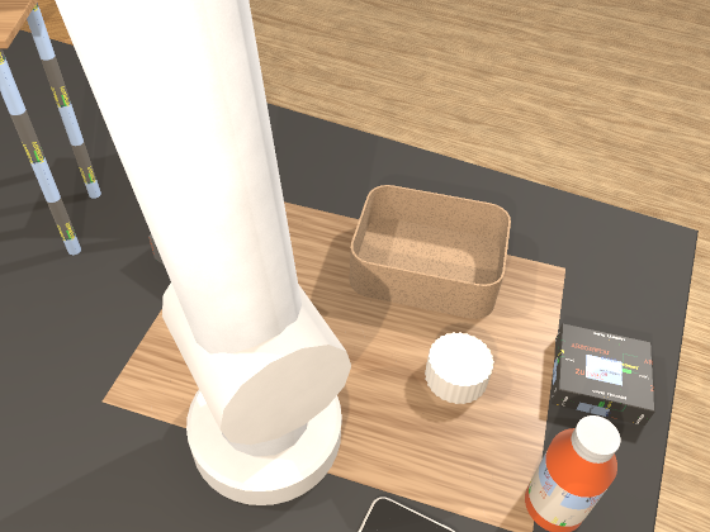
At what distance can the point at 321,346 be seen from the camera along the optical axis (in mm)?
428

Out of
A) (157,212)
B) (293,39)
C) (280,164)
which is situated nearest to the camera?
(157,212)

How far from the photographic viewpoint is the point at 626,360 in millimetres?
619

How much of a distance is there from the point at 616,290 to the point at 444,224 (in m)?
0.198

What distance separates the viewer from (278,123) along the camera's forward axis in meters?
0.894

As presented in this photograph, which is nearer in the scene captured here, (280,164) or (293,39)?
(280,164)

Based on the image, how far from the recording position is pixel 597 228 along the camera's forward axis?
776mm

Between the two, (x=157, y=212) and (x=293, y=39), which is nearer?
(x=157, y=212)

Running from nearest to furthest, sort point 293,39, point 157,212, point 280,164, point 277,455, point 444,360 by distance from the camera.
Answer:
1. point 157,212
2. point 277,455
3. point 444,360
4. point 280,164
5. point 293,39

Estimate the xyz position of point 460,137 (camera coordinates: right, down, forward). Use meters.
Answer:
(0.340, -0.413, 2.128)

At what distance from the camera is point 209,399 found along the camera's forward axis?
0.435m

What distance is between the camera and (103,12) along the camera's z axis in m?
0.242

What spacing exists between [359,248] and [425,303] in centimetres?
10.1

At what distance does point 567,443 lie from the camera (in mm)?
479

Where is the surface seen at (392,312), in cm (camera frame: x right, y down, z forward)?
(3.8, 4.8, 68.2)

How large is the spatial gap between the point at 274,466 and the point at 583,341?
1.029 ft

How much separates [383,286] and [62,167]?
0.443 m

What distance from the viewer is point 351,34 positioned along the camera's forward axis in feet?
8.349

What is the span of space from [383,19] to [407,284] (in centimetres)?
220.8

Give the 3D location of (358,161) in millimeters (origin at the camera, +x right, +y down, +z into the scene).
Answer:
(4, -134, 845)

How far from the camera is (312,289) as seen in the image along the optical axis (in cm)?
69.9

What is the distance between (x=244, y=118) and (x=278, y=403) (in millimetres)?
218
